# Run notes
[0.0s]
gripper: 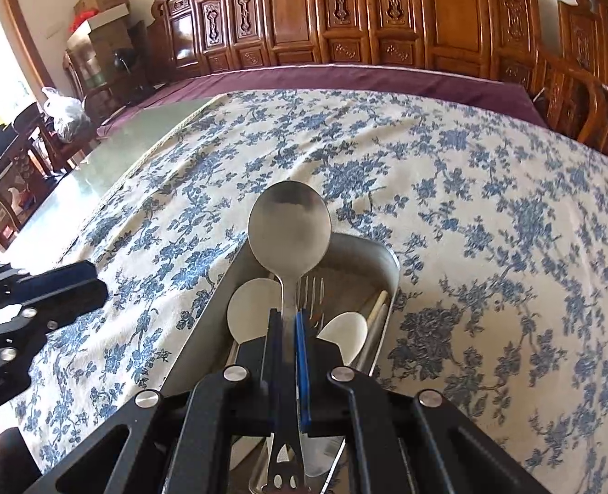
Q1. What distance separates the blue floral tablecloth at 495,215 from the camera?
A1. 26.4 cm.

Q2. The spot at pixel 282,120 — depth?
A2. 46.8 cm.

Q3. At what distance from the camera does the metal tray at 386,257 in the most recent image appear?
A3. 19.9 cm.

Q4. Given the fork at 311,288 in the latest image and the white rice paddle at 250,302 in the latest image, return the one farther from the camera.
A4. The fork.

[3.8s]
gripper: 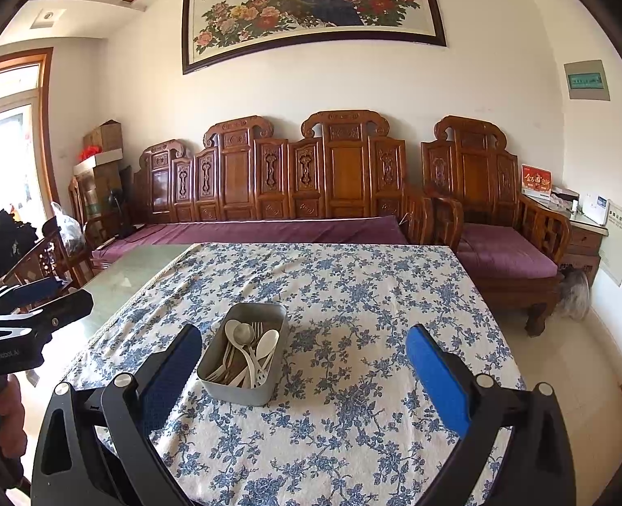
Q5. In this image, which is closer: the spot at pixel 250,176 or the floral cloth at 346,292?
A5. The floral cloth at 346,292.

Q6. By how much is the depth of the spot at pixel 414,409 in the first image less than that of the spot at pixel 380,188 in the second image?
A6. 133.4 cm.

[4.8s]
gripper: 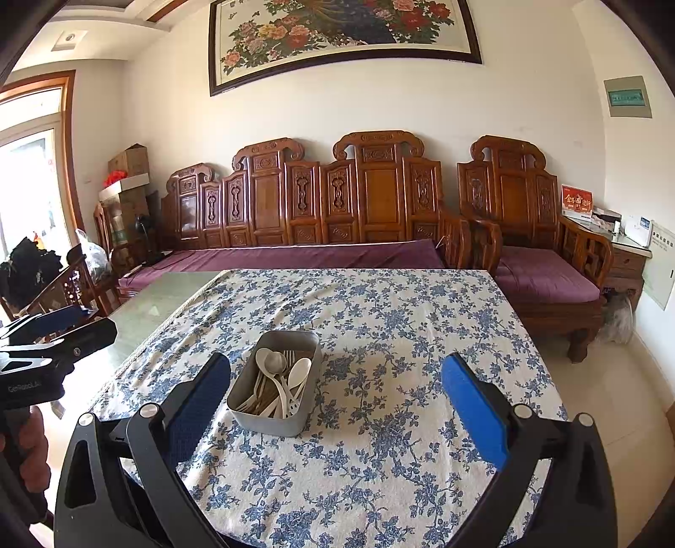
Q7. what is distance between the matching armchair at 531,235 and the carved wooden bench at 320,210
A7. 130.2 cm.

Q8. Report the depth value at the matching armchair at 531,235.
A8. 120.7 cm.

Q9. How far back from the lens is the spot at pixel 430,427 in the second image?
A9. 27.8 cm.

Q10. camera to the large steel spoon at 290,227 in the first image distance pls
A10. 14.2 cm.

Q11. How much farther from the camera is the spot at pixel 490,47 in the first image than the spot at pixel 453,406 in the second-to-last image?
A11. 61.6 cm.

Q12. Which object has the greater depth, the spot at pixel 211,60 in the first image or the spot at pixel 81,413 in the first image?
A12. The spot at pixel 211,60 in the first image.

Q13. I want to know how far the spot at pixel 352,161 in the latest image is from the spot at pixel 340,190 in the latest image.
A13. 19.2 cm.

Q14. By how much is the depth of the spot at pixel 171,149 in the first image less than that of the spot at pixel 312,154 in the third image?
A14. 96.8 cm.

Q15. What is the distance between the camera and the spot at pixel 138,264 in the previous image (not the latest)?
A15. 84.7 cm.

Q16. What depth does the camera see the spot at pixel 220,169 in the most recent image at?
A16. 160.8 cm.

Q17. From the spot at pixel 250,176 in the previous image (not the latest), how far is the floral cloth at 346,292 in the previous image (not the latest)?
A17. 118.9 cm.

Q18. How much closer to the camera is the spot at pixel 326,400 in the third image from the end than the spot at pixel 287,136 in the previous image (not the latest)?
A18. 140.5 cm.

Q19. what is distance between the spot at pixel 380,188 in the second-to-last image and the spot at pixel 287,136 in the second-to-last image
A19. 66.4 cm.

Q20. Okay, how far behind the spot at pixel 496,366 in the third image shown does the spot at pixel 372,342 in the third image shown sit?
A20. 11.7 cm.

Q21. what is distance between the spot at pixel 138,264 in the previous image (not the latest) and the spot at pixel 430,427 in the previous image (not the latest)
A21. 107.1 cm.

